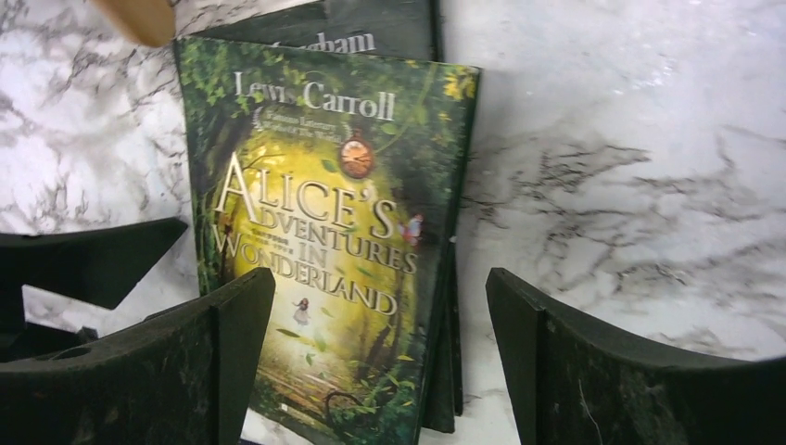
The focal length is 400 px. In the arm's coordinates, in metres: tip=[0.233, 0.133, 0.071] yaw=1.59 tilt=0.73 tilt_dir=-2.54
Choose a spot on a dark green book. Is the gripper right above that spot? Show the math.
Dark green book: pixel (328, 133)
Going straight down, the gripper lands at: (407, 251)
Error right in the picture ≈ -0.037 m
Error up in the picture ≈ 0.049 m
Picture right, in the arm's axes = (cos(yaw), sin(yaw)) = (cos(1.59), sin(1.59)) = (-0.019, 1.000)
Picture up, in the arm's axes = (-sin(yaw), cos(yaw)) = (-1.000, -0.019)
Move = error right × picture right + error up × picture up = -0.037 × (-0.019, 1.000) + 0.049 × (-1.000, -0.019) = (-0.048, -0.038) m
Target = tip + move = (0.233, 0.133) + (-0.048, -0.038) = (0.185, 0.095) m
Length of the move = √((-0.048)² + (-0.038)²) = 0.061 m
Lined up (within 0.02 m)? 0.061 ≥ 0.02, so no
